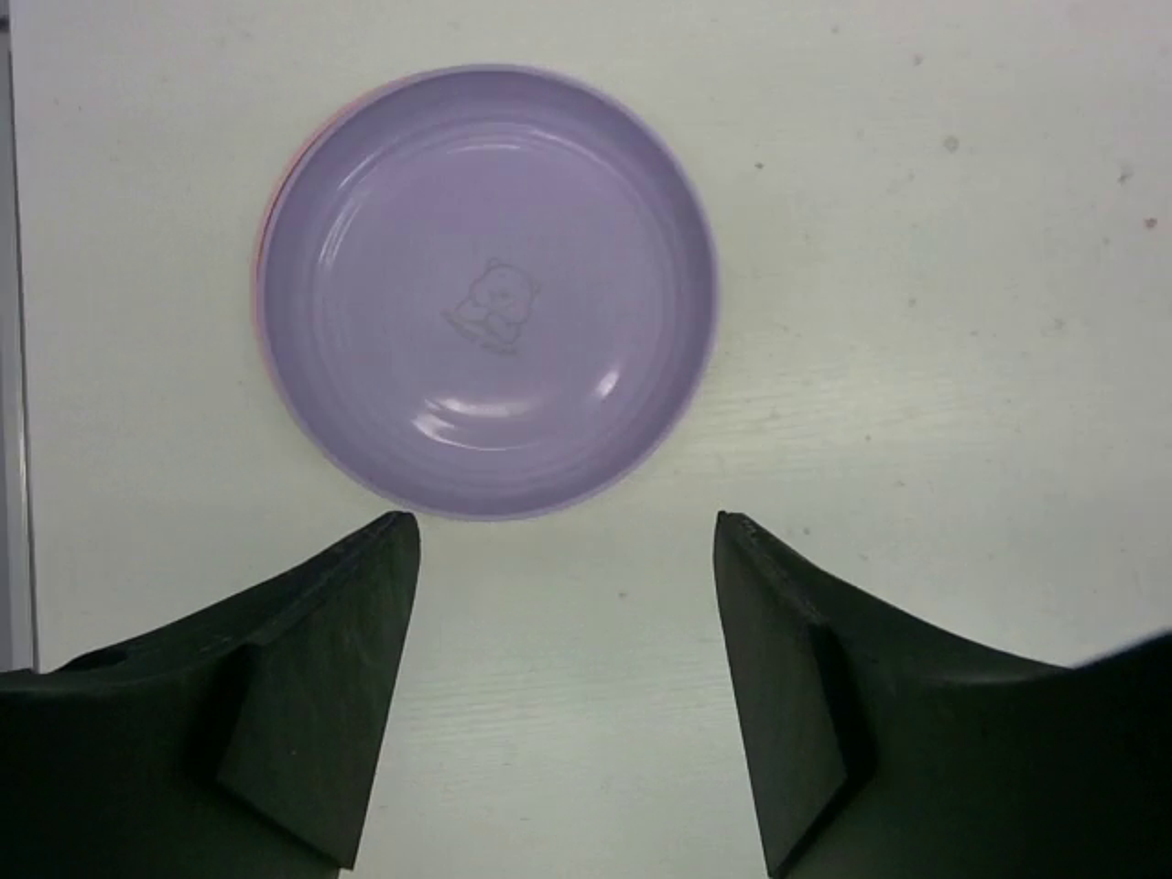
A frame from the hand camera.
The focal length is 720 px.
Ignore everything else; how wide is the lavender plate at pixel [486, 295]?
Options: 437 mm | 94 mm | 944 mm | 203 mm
203 mm
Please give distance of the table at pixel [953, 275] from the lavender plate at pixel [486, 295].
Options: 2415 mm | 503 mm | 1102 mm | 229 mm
229 mm
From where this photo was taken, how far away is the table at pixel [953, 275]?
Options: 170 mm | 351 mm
351 mm
